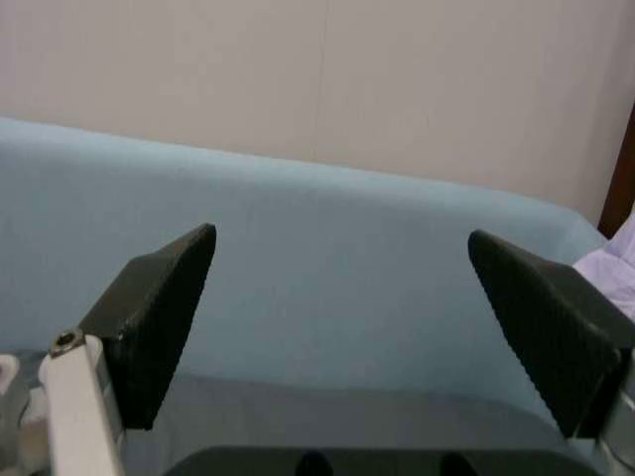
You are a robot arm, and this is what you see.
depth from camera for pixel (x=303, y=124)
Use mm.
460

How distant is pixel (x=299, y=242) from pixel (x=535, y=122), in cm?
38.9

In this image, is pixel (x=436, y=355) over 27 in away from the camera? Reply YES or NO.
NO

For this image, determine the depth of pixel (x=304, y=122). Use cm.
46.0

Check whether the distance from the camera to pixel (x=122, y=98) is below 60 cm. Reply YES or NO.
YES

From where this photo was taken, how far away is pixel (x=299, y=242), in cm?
37.5

